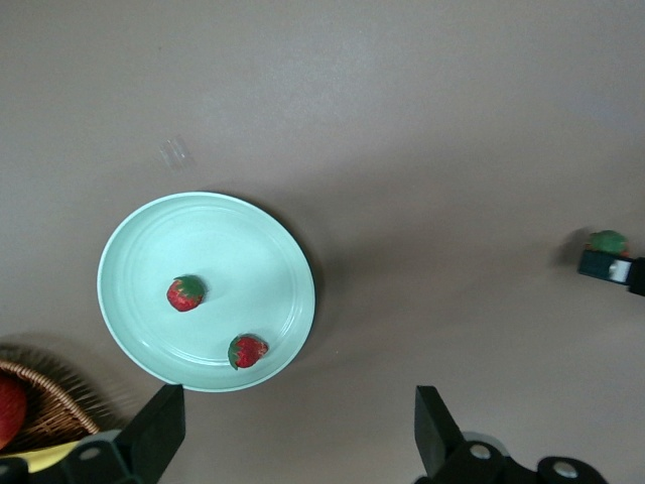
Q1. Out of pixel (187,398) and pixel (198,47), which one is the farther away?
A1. pixel (187,398)

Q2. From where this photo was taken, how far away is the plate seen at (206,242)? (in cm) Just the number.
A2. 36.3

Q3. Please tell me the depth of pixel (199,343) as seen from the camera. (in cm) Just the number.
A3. 38.9

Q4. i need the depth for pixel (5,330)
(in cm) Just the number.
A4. 39.0

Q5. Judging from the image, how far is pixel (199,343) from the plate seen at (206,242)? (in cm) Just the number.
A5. 10.5

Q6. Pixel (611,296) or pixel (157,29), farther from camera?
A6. pixel (611,296)

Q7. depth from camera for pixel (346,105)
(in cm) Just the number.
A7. 33.5

